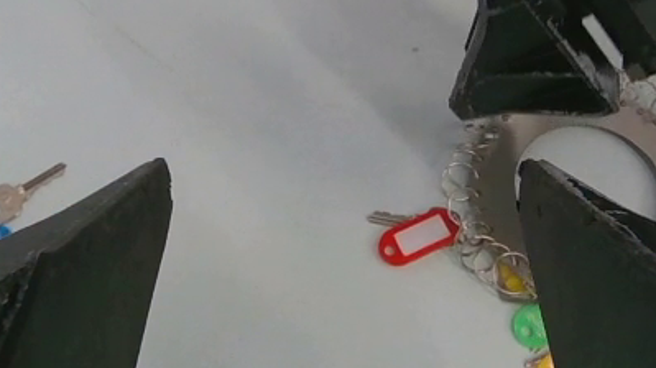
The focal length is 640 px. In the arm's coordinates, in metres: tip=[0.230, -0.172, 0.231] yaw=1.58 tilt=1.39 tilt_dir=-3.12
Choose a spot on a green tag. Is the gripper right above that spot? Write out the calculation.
Green tag: pixel (528, 326)
Spot straight below the gripper: (366, 334)
Offset right in the image ≈ 0.086 m
Offset up in the image ≈ 0.004 m
Image right, in the arm's axes = (cos(yaw), sin(yaw)) = (cos(1.58), sin(1.58)) = (-0.009, 1.000)
Image up, in the arm's axes = (-sin(yaw), cos(yaw)) = (-1.000, -0.009)
Move = offset right × image right + offset up × image up = 0.086 × (-0.009, 1.000) + 0.004 × (-1.000, -0.009) = (-0.005, 0.086) m
New position = tip + move = (0.230, -0.172) + (-0.005, 0.086) = (0.225, -0.086) m
Distance to move = √((-0.005)² + 0.086²) = 0.086 m
Lined up (within 0.02 m)? 0.086 ≥ 0.02, so no
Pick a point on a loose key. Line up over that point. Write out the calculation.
Loose key: pixel (13, 199)
Spot straight below the gripper: (366, 334)
Offset right in the image ≈ -0.213 m
Offset up in the image ≈ 0.079 m
Image right, in the arm's axes = (cos(yaw), sin(yaw)) = (cos(1.58), sin(1.58)) = (-0.009, 1.000)
Image up, in the arm's axes = (-sin(yaw), cos(yaw)) = (-1.000, -0.009)
Move = offset right × image right + offset up × image up = -0.213 × (-0.009, 1.000) + 0.079 × (-1.000, -0.009) = (-0.077, -0.214) m
New position = tip + move = (0.230, -0.172) + (-0.077, -0.214) = (0.153, -0.386) m
Distance to move = √((-0.077)² + (-0.214)²) = 0.227 m
Lined up before moving (within 0.02 m)? 0.227 ≥ 0.02, so no
